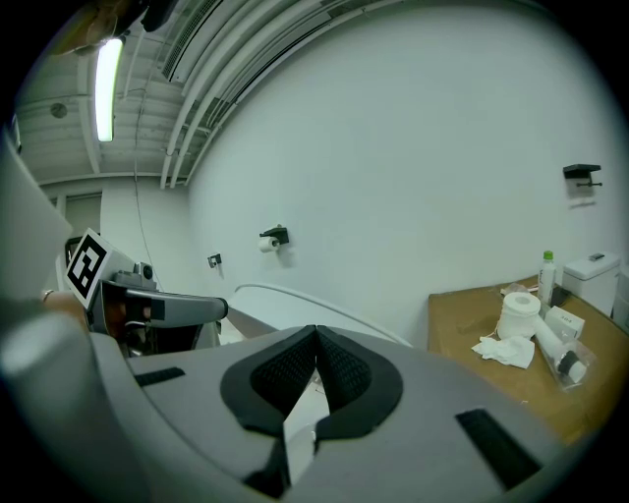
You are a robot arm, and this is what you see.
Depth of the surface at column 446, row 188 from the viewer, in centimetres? In this image, the depth of the surface at column 446, row 188 is roughly 44.8 cm.
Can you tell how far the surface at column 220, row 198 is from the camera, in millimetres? In this image, the depth of the surface at column 220, row 198 is roughly 1368 mm.
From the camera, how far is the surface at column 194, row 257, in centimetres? The distance between the lens and the surface at column 194, row 257 is 213.4 cm.
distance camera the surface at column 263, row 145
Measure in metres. From the viewpoint of this photo, the surface at column 263, row 145 is 0.926 m away.
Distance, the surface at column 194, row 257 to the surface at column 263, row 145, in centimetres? Taking depth into account, the surface at column 194, row 257 and the surface at column 263, row 145 are 227.3 cm apart.
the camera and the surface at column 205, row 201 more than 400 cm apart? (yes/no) No.
